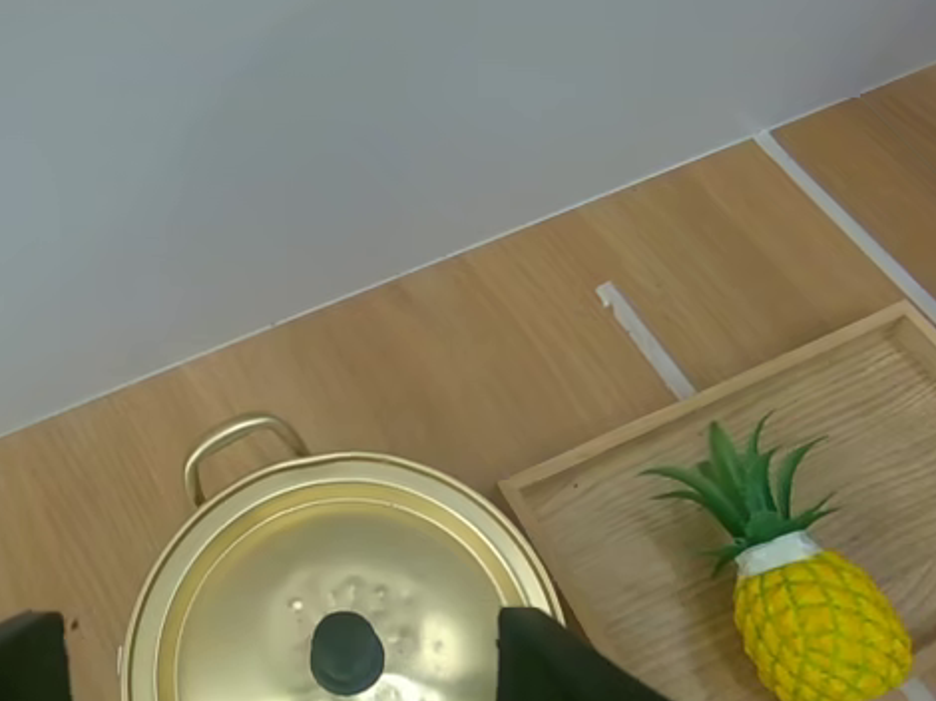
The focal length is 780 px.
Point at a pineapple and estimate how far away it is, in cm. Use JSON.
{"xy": [825, 638], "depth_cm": 30.6}
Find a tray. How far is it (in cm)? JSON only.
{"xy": [897, 403], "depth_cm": 41.3}
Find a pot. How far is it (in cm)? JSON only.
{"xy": [307, 656], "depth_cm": 29.4}
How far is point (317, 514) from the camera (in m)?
0.326
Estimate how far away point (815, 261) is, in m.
0.466
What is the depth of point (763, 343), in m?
0.441
